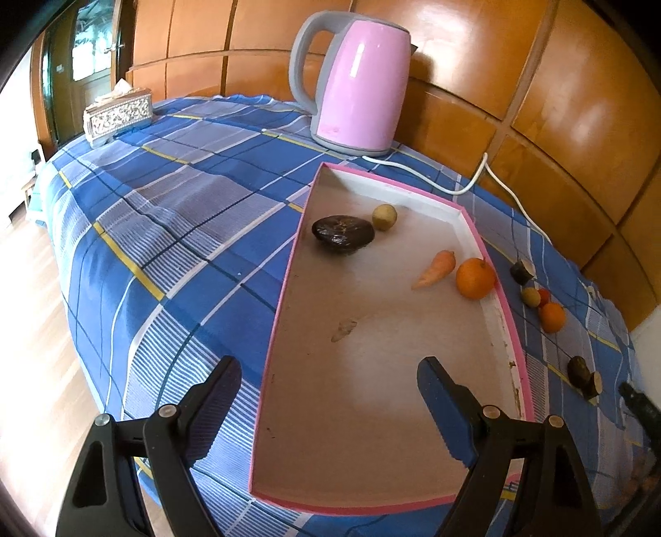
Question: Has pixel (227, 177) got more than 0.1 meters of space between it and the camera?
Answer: yes

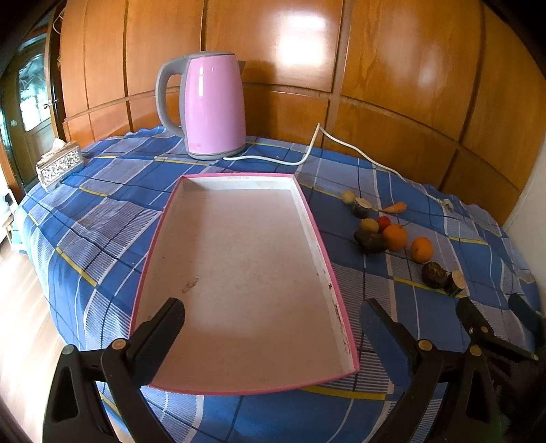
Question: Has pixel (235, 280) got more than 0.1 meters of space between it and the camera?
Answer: yes

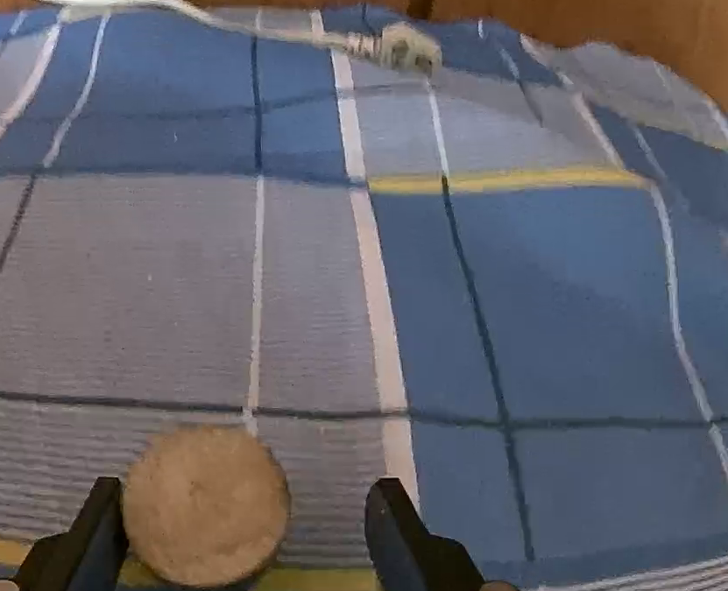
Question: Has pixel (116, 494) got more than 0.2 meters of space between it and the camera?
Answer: no

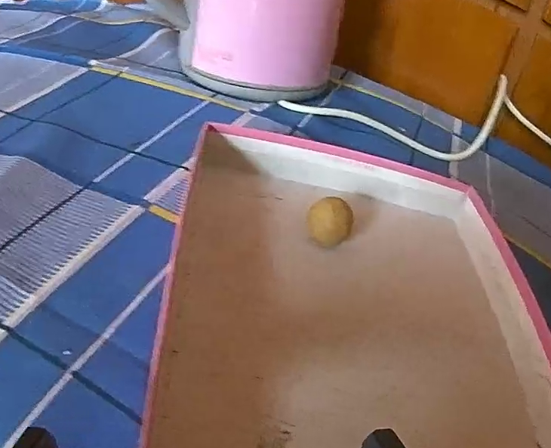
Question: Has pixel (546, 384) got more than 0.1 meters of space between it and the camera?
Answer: yes

